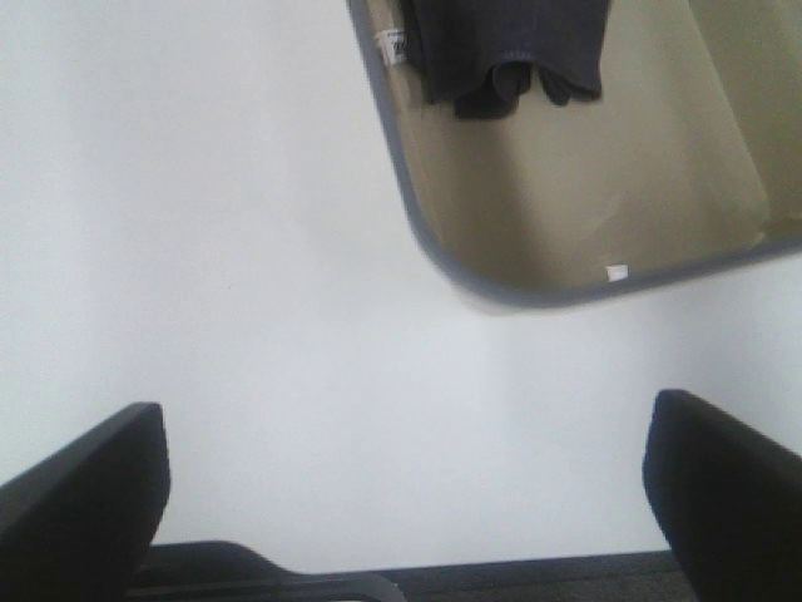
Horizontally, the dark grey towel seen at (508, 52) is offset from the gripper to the right.
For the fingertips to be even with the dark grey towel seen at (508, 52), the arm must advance 12.2 inches.
